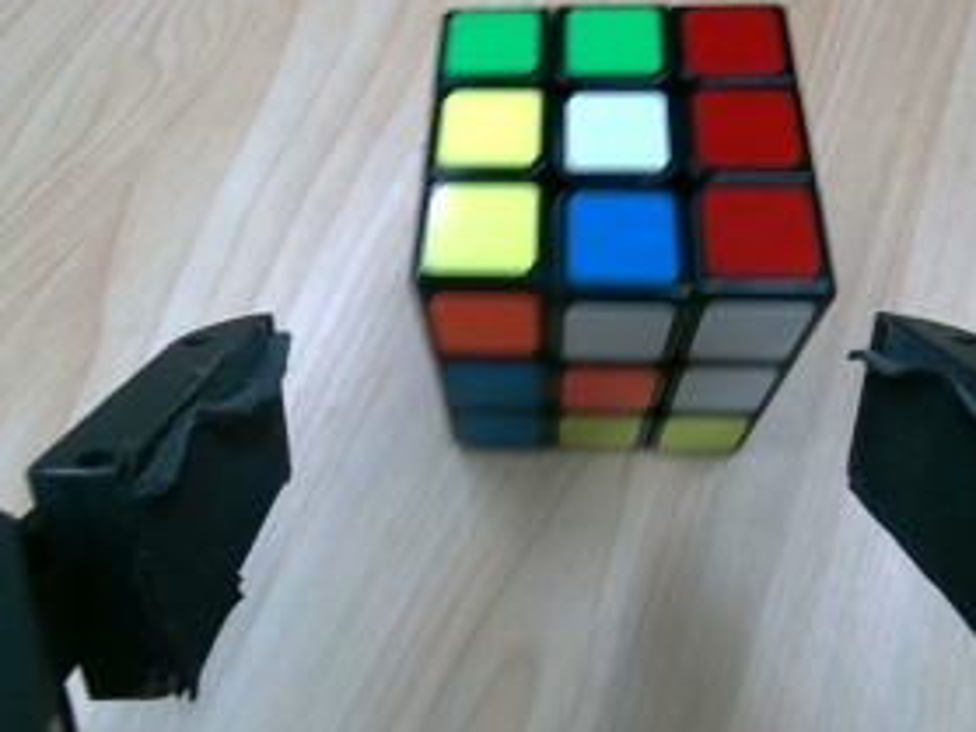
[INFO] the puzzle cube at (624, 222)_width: 2.1in
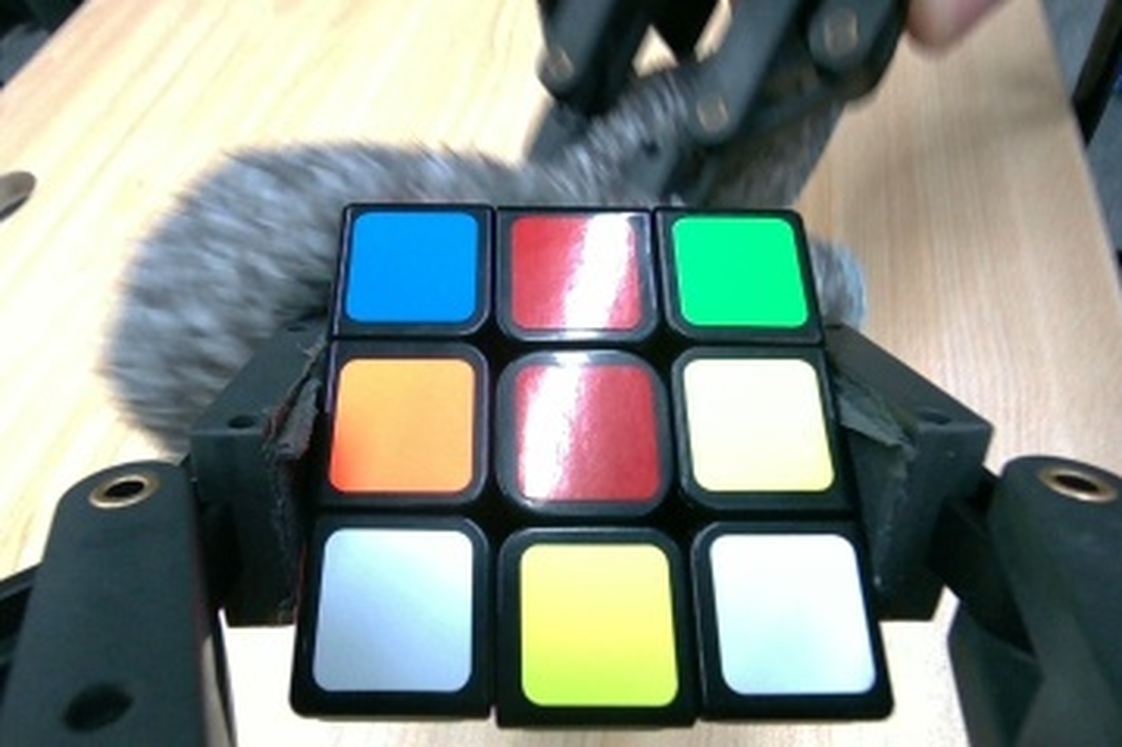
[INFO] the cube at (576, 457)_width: 0.8in
